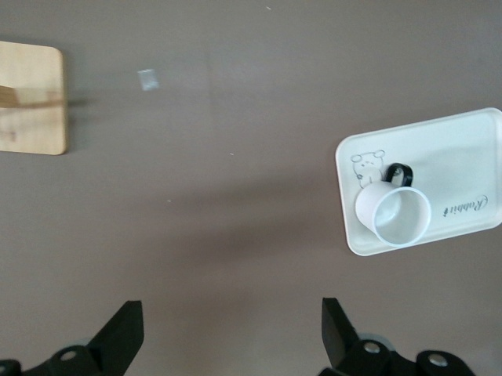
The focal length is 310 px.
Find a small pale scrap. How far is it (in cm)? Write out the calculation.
Position in the image: (149, 80)
Opposite edges: (146, 70), (151, 89)
Size in pixels = sqrt((151 - 146)**2 + (89 - 70)**2) = 20 px
True size ~ 3.0 cm
Depth = focal length * true size / size in pixels = 310 * 3.0 / 20 = 46.5 cm
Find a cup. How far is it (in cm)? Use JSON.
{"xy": [396, 211], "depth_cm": 54.4}
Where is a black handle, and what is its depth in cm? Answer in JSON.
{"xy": [393, 168], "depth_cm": 51.4}
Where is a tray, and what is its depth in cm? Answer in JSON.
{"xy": [452, 153], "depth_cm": 52.8}
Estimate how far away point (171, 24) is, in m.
0.455
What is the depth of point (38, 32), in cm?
44.4
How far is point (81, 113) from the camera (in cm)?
47.1
